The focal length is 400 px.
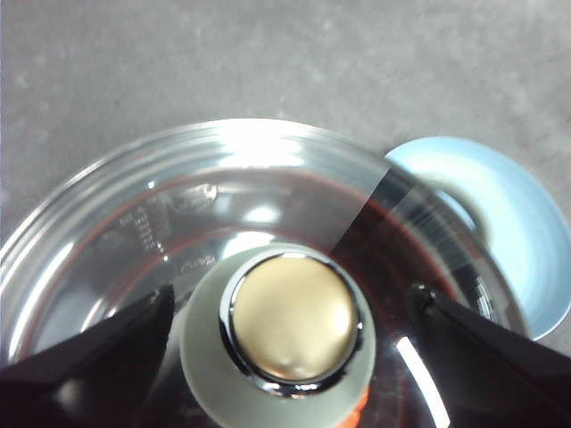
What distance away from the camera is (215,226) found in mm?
248

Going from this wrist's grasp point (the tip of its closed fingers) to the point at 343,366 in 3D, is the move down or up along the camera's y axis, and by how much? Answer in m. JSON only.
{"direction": "down", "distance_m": 0.019}

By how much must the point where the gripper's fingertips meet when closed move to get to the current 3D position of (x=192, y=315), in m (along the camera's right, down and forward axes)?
(-0.036, 0.009, 0.012)

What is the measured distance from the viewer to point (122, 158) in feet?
0.666

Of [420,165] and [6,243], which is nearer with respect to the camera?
[6,243]

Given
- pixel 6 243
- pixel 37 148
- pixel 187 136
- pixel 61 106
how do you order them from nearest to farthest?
pixel 6 243, pixel 187 136, pixel 37 148, pixel 61 106

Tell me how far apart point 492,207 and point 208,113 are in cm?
30.1

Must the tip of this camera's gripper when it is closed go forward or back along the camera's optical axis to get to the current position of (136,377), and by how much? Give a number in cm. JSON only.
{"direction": "back", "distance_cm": 2.7}

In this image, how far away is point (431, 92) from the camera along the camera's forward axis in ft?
1.575

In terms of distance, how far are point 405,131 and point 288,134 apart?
0.250 metres

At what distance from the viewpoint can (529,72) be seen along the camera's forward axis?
1.746 feet

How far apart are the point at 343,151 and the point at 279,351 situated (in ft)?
0.474

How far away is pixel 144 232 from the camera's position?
220mm

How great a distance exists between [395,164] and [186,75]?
0.912ft

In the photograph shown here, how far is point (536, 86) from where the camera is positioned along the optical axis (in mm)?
521

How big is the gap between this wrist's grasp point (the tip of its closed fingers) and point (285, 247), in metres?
0.027

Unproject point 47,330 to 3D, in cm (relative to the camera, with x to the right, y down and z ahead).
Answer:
(-11.1, 5.3, 18.5)

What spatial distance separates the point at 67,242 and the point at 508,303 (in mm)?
214

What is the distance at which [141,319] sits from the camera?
10.7cm

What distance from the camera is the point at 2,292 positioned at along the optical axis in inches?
6.66

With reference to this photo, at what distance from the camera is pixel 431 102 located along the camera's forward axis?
1.550 feet

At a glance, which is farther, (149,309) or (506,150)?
(506,150)

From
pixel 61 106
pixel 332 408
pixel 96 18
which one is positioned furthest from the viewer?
pixel 96 18

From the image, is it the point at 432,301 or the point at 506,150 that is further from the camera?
the point at 506,150

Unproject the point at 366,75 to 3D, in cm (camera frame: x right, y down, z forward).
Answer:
(8.7, -16.3, 47.5)

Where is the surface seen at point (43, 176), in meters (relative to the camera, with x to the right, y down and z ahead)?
(-0.208, -0.032, 0.341)

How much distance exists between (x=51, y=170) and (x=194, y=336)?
0.913ft
